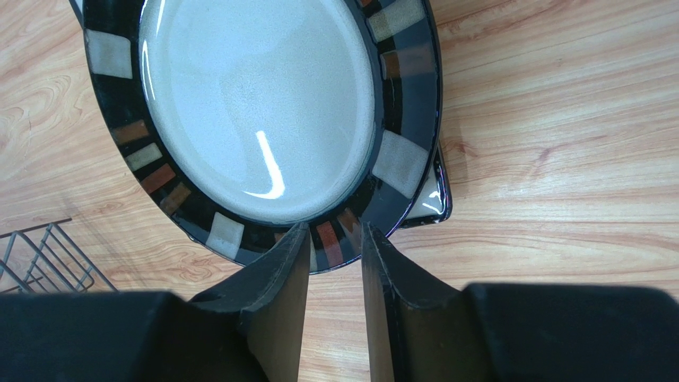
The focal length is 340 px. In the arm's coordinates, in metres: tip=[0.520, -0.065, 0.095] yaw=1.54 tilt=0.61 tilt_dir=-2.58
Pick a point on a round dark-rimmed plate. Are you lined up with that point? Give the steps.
Round dark-rimmed plate: at (394, 22)
Spot straight below the gripper: (363, 193)
Error right in the picture ≈ 0.014 m
Error up in the picture ≈ 0.083 m
Picture right, in the arm's axes = (cos(yaw), sin(yaw)) = (cos(1.54), sin(1.54)) = (0.031, 1.000)
Picture up, in the arm's axes = (-sin(yaw), cos(yaw)) = (-1.000, 0.031)
Move = error right × picture right + error up × picture up = 0.014 × (0.031, 1.000) + 0.083 × (-1.000, 0.031) = (-0.083, 0.017) m
Target = tip + move = (0.520, -0.065) + (-0.083, 0.017) = (0.437, -0.048) m
Distance to move = √((-0.083)² + 0.017²) = 0.085 m
Lined up (within 0.02 m)? 0.085 ≥ 0.02, so no
